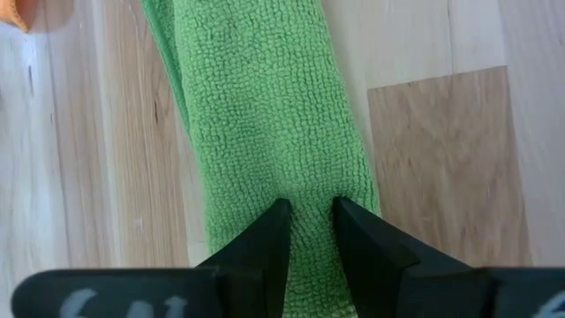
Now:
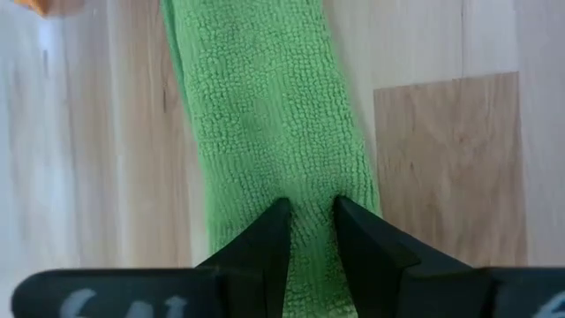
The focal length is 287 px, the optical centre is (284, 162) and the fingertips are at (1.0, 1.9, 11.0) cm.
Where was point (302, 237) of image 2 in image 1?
[302, 238]
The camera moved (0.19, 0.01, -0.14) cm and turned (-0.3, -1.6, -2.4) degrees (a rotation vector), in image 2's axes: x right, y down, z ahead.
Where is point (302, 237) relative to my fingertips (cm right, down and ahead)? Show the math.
Same point in image 1: (302, 238)
Lens distortion: small
Without the rotation = (302, 238) rotated by (0.3, 1.6, 2.4) degrees = (307, 237)
Shift in x = 307 − 302 = 5 px, too small to triangulate
Estimated depth ≈ 10.6 cm
Right of the camera = (x − centre x) × depth ÷ focal length = (302 − 284) × 10.6 ÷ 287 = 0.7 cm
Down from the camera = (y − centre y) × depth ÷ focal length = (237 − 162) × 10.6 ÷ 287 = 2.8 cm
From the fingertips = (right, down, depth) − fingertips = (0.7, 2.8, 10.6) − (1.0, 1.9, 11.0) = (-0.3, 0.9, -0.4) cm
Between the fingers? yes
